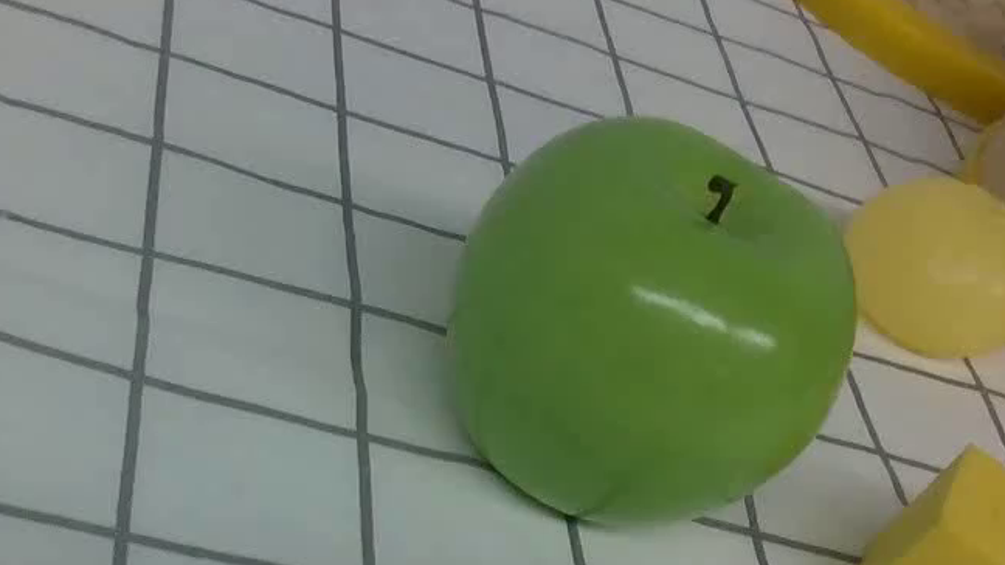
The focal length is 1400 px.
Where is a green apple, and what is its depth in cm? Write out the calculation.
Position in the image: (655, 317)
Endpoints: (557, 508), (734, 152)
Apparent size = √((734 − 557)² + (508 − 152)²) = 398 px
Physical size ≈ 7.7 cm
Depth = focal length × physical size ÷ apparent size = 1400 × 7.7 ÷ 398 = 27.1 cm
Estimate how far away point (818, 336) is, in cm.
25.9
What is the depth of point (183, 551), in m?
0.249
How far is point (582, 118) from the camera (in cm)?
40.8
